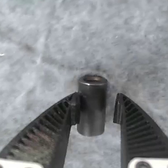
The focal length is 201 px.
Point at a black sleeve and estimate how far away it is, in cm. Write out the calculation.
Position in the image: (92, 108)
Endpoints: (89, 135), (93, 74)
Span in the image = sqrt((93 - 89)^2 + (135 - 74)^2) = 61 px
Real span: about 3.7 cm
Distance = focal length * real span / span in the image = 201 * 3.7 / 61 = 12.2 cm
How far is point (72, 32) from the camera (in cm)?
12.5
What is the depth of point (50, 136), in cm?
9.1
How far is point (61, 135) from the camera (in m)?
0.093
